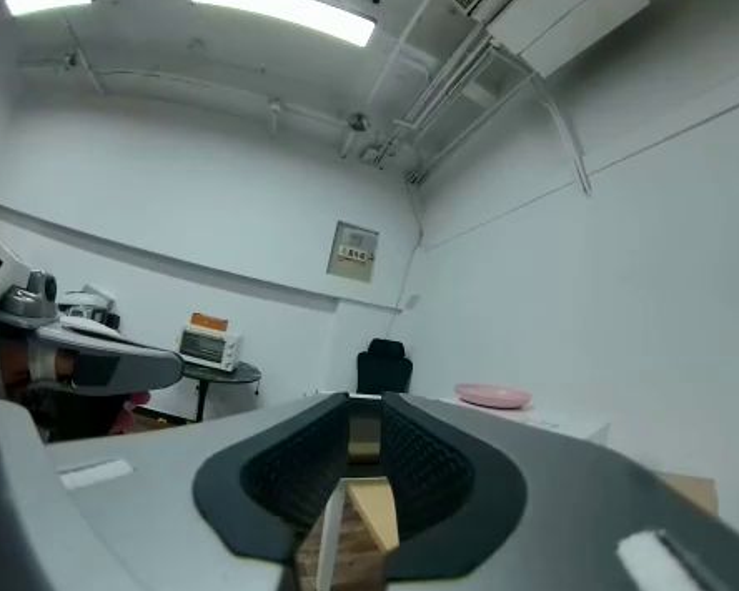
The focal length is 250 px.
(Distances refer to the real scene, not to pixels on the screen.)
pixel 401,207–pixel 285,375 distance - 212 cm
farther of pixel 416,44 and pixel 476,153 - pixel 476,153
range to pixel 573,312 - 108 cm
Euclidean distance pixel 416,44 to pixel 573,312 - 212 cm
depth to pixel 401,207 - 267 cm
